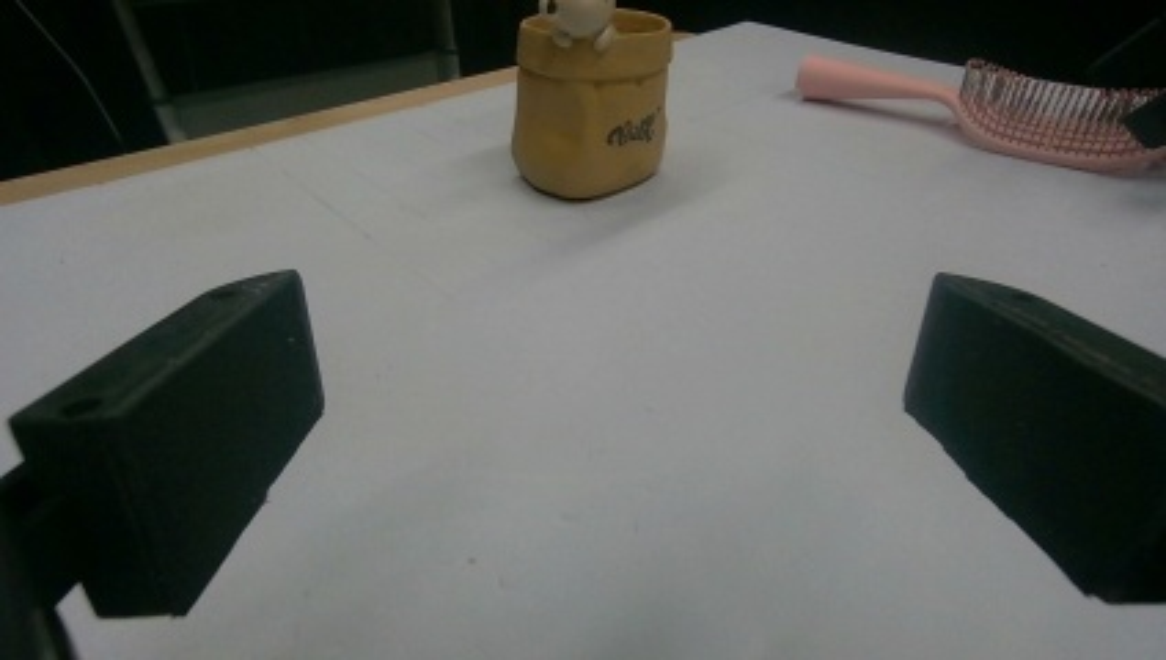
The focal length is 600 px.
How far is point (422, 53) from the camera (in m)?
1.72
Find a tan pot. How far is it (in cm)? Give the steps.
Location: (589, 114)
Edges: (517, 98), (663, 107)
Size in pixels = √((663 - 517)² + (107 - 98)²) = 146 px
Physical size ≈ 7.3 cm
Distance from the camera = focal length · physical size / size in pixels = 600 · 7.3 / 146 = 30.0 cm
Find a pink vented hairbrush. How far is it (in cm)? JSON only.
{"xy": [1038, 119], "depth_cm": 36.4}
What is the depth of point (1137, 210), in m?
0.31
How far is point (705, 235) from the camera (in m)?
0.28
